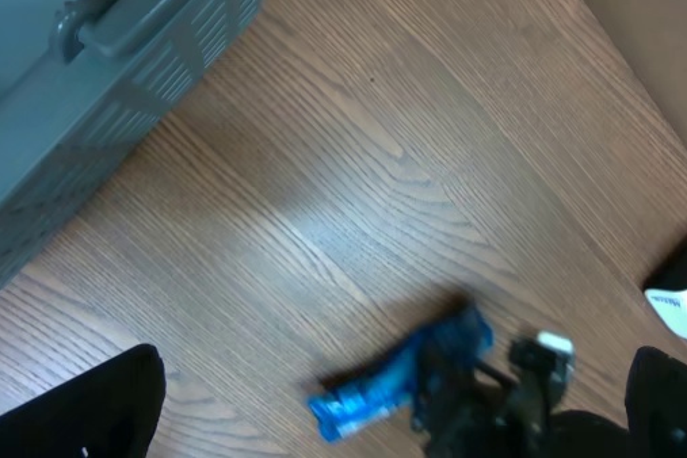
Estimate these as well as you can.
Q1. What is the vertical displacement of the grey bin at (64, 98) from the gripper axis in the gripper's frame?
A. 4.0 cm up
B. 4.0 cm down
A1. A. 4.0 cm up

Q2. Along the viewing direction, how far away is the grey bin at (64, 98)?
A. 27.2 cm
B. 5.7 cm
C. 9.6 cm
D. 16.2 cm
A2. D. 16.2 cm

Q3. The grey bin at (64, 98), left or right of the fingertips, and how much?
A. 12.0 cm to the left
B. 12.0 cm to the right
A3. A. 12.0 cm to the left

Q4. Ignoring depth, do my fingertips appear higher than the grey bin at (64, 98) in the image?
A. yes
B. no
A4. B. no

